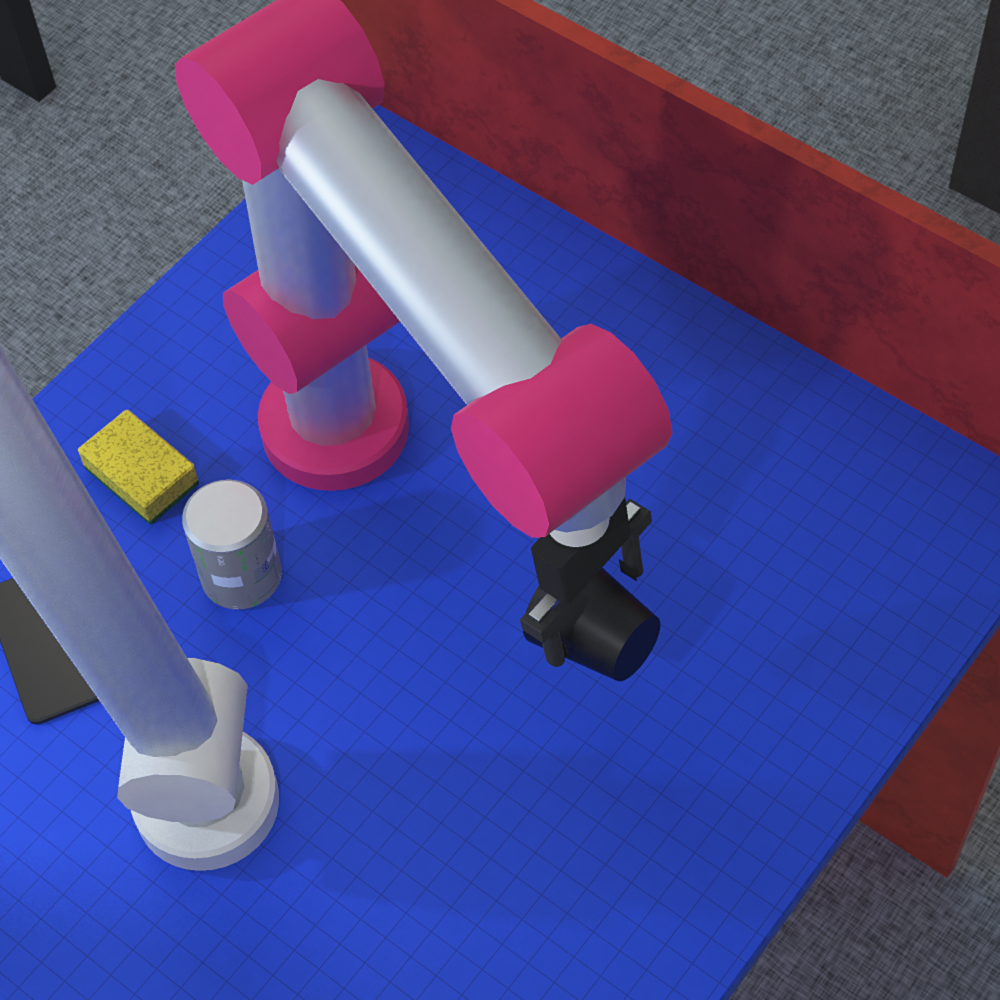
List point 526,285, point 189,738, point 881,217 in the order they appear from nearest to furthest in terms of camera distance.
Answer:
point 189,738
point 881,217
point 526,285

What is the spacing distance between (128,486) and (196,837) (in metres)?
0.360

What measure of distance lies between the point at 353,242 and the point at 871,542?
0.629m

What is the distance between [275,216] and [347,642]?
413 millimetres

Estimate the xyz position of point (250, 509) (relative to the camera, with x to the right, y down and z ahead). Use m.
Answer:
(-0.216, 0.008, 1.784)

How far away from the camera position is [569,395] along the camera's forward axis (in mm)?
1417

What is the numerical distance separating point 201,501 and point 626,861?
47.9cm

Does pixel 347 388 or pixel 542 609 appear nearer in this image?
pixel 542 609

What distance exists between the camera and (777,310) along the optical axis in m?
1.978

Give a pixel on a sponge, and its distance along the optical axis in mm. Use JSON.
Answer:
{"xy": [138, 466], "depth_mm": 1905}

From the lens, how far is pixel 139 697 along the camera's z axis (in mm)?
1511

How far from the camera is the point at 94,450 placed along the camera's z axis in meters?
1.916

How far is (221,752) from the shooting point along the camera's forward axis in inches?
63.56

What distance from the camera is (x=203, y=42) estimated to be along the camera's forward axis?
3480mm

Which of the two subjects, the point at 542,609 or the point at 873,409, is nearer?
the point at 542,609

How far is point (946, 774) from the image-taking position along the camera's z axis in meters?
2.441

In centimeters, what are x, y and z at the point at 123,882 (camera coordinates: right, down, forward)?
(-31.5, 32.0, 172.3)

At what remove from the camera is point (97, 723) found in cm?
180.3
